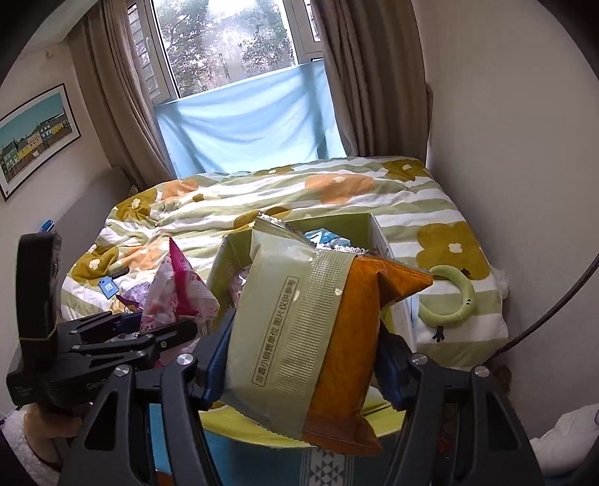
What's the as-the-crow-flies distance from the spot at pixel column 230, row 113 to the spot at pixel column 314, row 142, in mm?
590 millimetres.
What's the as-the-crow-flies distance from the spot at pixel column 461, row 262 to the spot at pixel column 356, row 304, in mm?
671 millimetres.
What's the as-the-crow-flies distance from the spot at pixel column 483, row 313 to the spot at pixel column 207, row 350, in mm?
648 millimetres.
